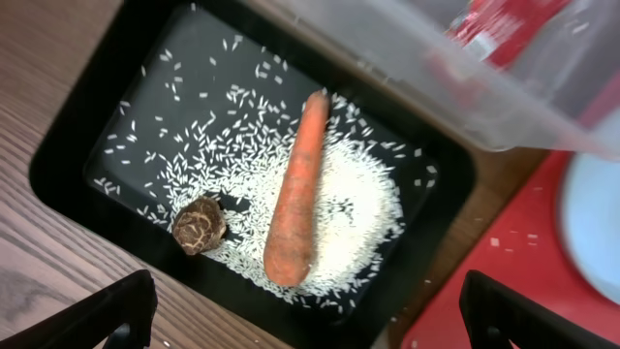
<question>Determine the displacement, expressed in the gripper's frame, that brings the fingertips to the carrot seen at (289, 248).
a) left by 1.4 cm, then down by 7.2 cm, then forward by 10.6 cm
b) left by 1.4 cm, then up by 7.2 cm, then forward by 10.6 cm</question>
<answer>a) left by 1.4 cm, then down by 7.2 cm, then forward by 10.6 cm</answer>
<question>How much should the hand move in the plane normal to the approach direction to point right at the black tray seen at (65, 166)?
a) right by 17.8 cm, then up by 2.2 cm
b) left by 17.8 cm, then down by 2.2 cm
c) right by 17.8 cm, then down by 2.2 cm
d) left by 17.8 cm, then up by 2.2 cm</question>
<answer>b) left by 17.8 cm, then down by 2.2 cm</answer>
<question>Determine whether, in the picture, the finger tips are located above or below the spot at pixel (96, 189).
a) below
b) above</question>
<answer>a) below</answer>
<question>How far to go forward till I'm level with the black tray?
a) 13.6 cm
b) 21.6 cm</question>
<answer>a) 13.6 cm</answer>
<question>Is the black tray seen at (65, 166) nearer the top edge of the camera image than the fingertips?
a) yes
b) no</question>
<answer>a) yes</answer>
